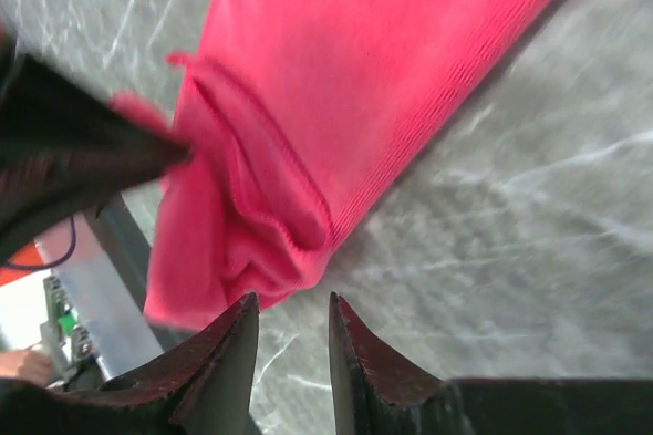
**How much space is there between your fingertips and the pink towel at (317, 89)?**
98 mm

